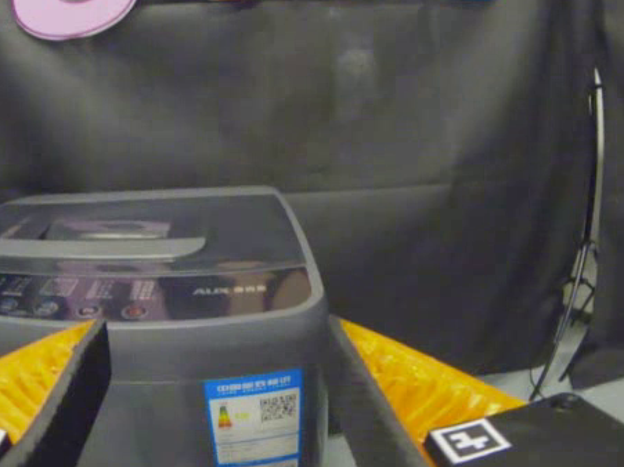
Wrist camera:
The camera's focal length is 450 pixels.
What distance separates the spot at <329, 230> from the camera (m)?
Approximately 0.731 m.
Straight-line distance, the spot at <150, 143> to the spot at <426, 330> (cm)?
The distance is about 62.4 cm.
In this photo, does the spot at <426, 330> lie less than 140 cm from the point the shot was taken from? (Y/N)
Y
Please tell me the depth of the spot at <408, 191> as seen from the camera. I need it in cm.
Looks like 73.7 cm.
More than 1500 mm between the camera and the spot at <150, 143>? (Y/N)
N
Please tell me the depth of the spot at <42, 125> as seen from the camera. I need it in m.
Close to 0.626 m.
